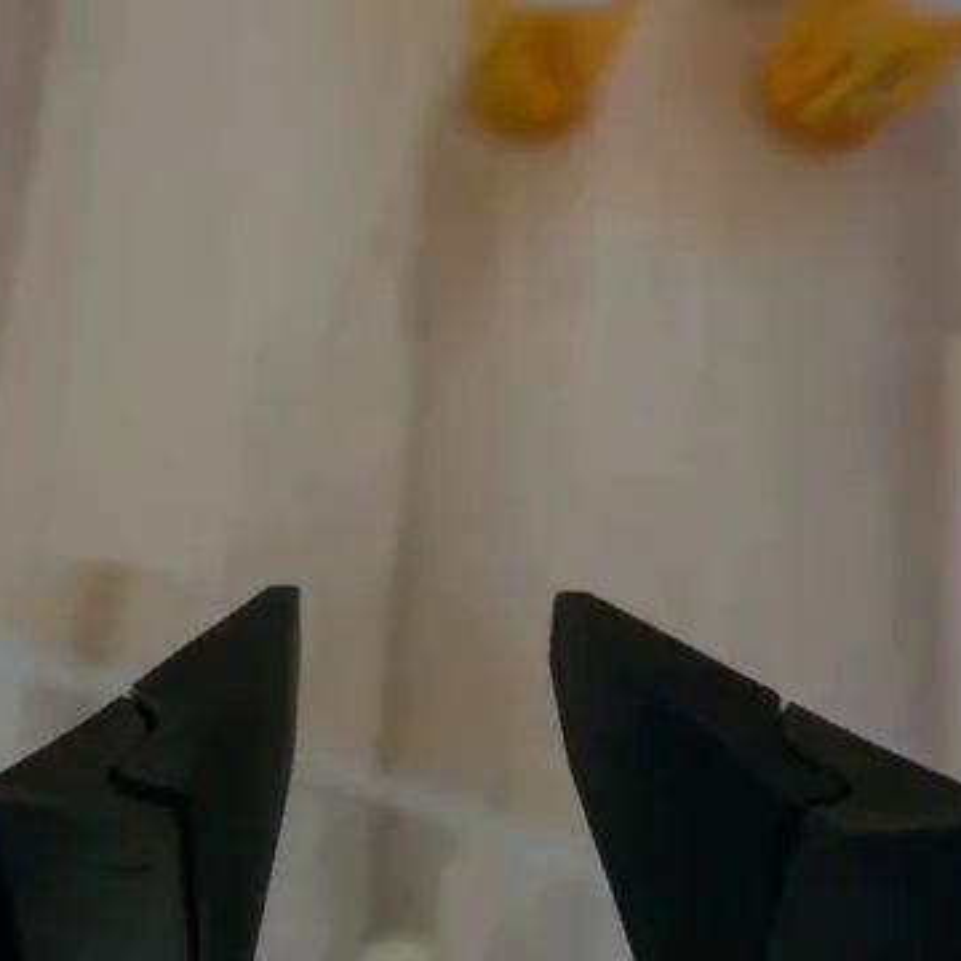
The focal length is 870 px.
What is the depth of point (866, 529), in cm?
22.2
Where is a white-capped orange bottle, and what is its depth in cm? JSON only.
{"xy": [548, 97], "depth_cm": 22.7}
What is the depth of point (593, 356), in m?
0.23
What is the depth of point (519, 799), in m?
0.22
